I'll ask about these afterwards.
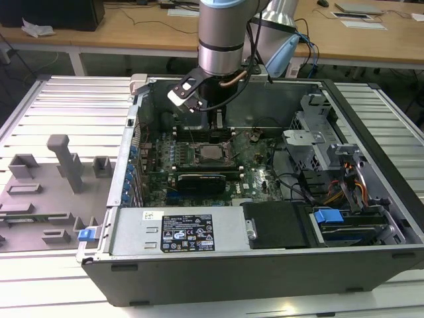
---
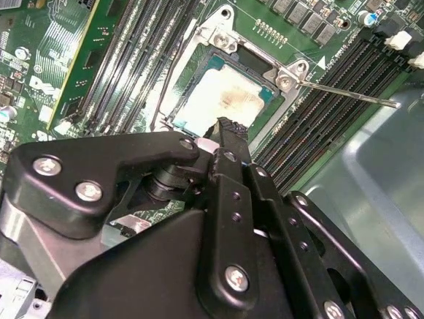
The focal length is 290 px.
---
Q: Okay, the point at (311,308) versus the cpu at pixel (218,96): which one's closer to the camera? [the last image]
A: the point at (311,308)
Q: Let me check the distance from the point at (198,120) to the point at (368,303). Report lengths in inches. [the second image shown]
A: 5.3 inches
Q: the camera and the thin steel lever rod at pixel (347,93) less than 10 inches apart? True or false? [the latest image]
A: true
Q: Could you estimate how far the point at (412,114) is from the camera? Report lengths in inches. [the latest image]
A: 7.0 inches
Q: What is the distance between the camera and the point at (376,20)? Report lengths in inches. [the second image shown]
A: 6.4 inches
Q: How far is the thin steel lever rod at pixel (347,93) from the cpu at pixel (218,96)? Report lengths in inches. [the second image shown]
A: 3.2 inches
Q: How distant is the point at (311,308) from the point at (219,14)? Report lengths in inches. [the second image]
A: 5.9 inches
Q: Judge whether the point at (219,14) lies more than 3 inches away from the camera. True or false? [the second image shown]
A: true
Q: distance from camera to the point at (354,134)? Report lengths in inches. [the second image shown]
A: 8.0 inches
